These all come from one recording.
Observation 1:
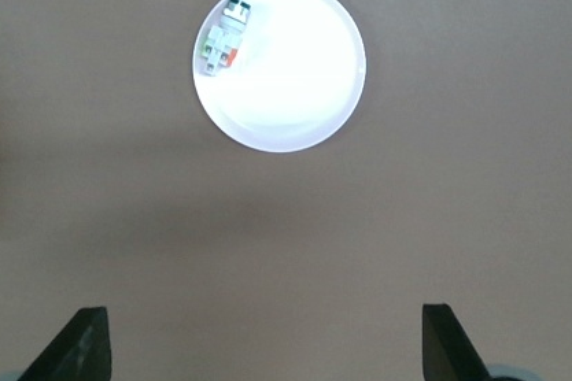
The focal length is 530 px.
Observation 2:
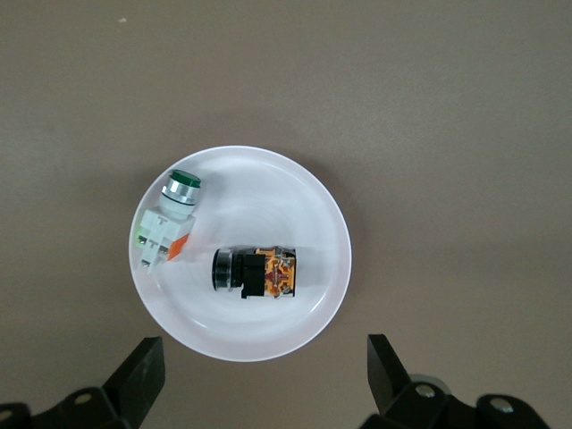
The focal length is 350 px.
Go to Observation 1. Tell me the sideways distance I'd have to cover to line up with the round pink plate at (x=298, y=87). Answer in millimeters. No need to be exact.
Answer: Right by 12 millimetres.
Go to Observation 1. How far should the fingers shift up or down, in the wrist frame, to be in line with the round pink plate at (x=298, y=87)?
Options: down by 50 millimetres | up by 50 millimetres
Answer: up by 50 millimetres
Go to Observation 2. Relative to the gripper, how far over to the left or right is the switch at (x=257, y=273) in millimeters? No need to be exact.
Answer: Left by 13 millimetres.
